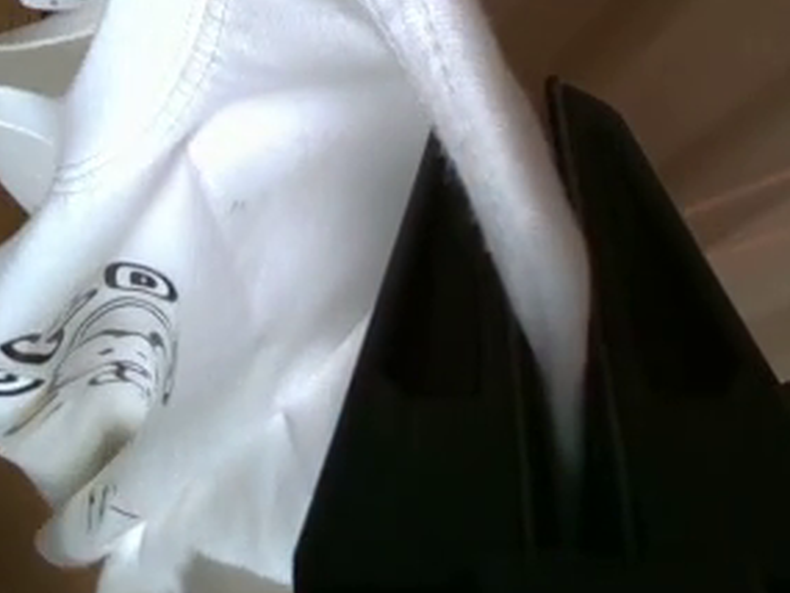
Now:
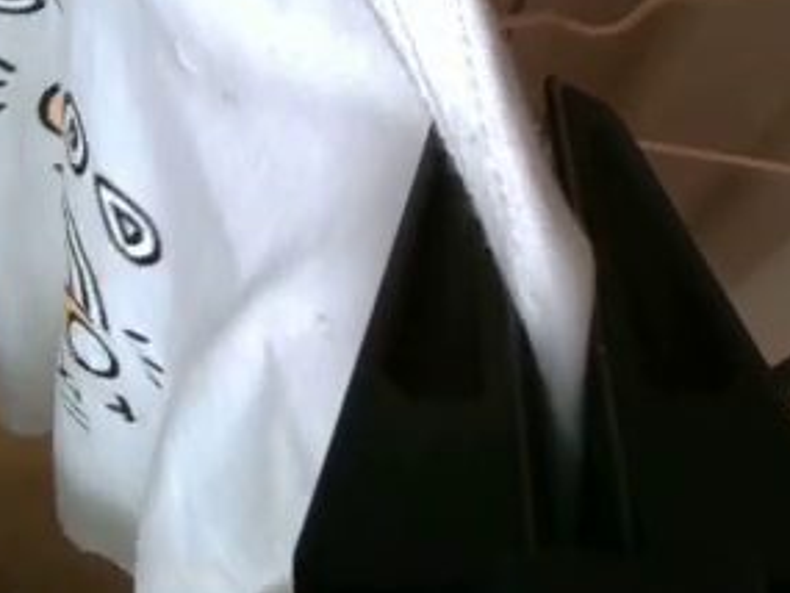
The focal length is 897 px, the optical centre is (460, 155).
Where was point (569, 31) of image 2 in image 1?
[512, 24]
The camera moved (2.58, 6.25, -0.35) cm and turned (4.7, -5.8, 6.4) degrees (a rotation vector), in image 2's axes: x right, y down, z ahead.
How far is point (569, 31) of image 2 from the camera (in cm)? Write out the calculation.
In image 1: (512, 24)
Lens distortion: small
With the camera's turn undone = (512, 24) rotated by (-4.7, 5.8, -6.4) degrees = (592, 87)
Parallax in y = 87 − 31 = 56 px
Pixels from centre = 87 − 155 = -68 px
Depth = (focal length × move down − pixels from centre × move ahead) ÷ parallax = (897 × 6.25 − (-68) × (-0.35)) ÷ 56 = (5606.25 − 23.8) ÷ 56 = 5582.45 ÷ 56 = 99.7 cm
